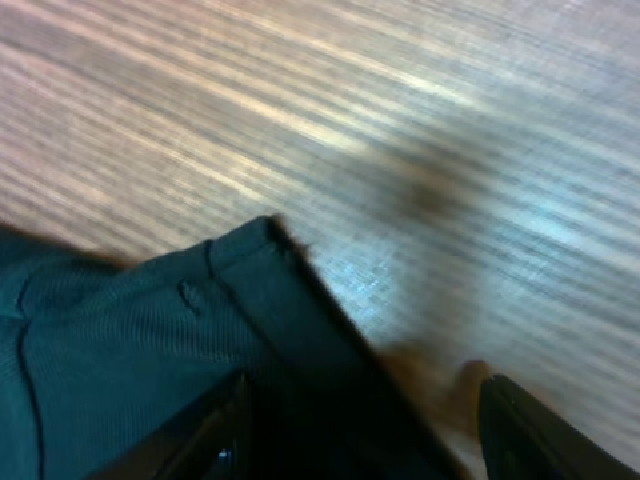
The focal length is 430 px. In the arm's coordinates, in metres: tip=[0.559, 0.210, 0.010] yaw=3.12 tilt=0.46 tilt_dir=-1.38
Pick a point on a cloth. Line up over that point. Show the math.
Cloth: pixel (90, 344)
Where the gripper would land: (368, 384)
Gap right in the image ~ -0.069 m
Gap up in the image ~ 0.009 m
Image right, in the arm's axes = (cos(yaw), sin(yaw)) = (cos(3.12), sin(3.12)) = (-1.000, 0.022)
Image up, in the arm's axes = (-sin(yaw), cos(yaw)) = (-0.022, -1.000)
Move = gap right * image right + gap up * image up = -0.069 * (-1.000, 0.022) + 0.009 * (-0.022, -1.000) = (0.069, -0.011) m
Goal = tip + move = (0.559, 0.210) + (0.069, -0.011) = (0.628, 0.199) m
Distance to move = sqrt(0.069**2 + (-0.011)**2) = 0.070 m
Lined up before moving (within 0.02 m)? 0.070 >= 0.02, so no
